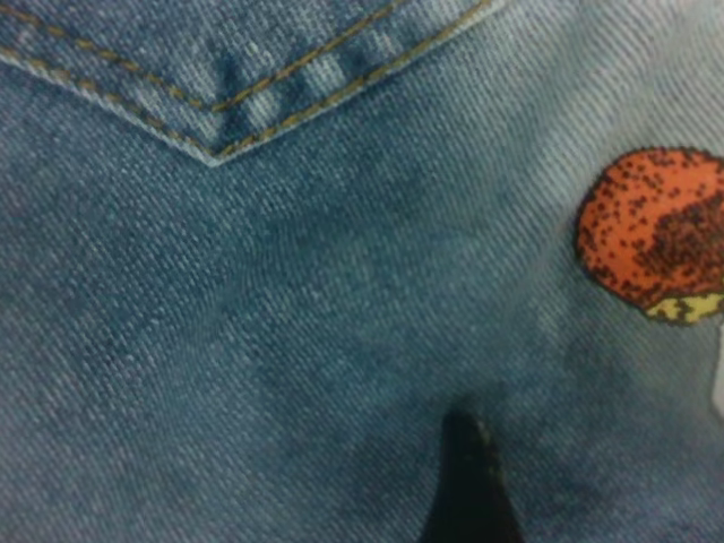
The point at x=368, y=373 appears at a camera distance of 12.4cm.
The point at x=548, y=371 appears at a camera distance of 12.5cm.
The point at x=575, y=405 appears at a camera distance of 12.6cm.
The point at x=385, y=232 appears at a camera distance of 12.1cm.
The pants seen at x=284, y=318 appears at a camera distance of 12.2cm.
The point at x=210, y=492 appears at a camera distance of 12.5cm.
